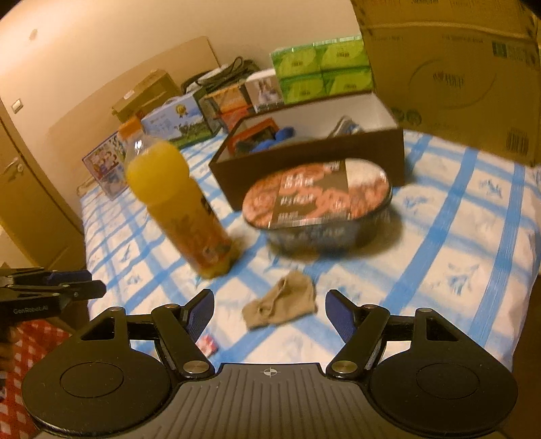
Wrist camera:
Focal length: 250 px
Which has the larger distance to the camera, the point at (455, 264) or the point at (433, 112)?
the point at (433, 112)
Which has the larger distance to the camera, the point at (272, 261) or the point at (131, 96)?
the point at (131, 96)
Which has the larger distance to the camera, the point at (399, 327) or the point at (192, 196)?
the point at (192, 196)
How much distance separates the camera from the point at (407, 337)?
7.8 centimetres
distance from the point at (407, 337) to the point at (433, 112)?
55.1 centimetres
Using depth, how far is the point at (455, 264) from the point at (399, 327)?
27.5 centimetres
